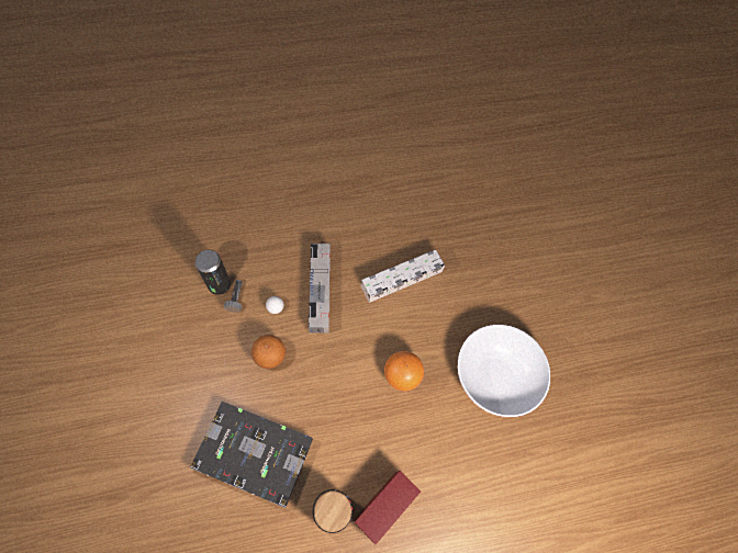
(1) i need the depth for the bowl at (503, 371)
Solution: 114.1 cm.
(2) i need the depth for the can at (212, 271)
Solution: 105.0 cm.
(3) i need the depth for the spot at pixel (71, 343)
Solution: 109.5 cm.
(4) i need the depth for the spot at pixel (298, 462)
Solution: 101.1 cm.
